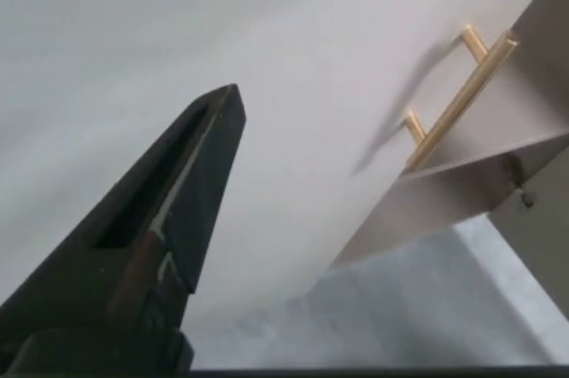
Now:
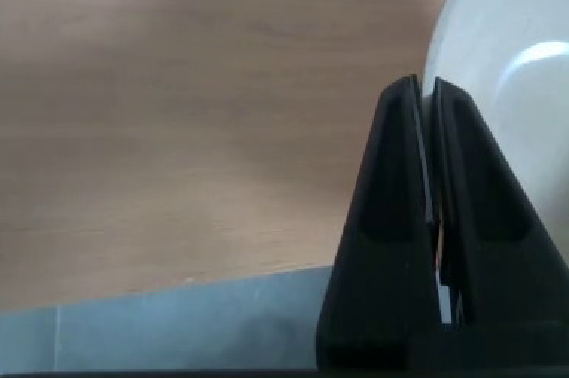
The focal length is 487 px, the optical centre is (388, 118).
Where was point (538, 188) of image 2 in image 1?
out of view
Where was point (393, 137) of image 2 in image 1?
on the gripper
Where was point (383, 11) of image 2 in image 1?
out of view
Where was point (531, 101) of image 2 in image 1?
out of view
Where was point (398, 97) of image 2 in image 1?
on the gripper
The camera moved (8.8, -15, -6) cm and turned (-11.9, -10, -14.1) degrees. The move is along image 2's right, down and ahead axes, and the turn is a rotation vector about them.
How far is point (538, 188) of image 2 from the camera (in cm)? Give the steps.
Same point in image 1: out of view, so can't triangulate
Estimated depth ≈ 17.3 cm
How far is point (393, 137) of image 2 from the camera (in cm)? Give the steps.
Same point in image 1: it moves with the camera, so can't triangulate
Estimated depth ≈ 9.4 cm
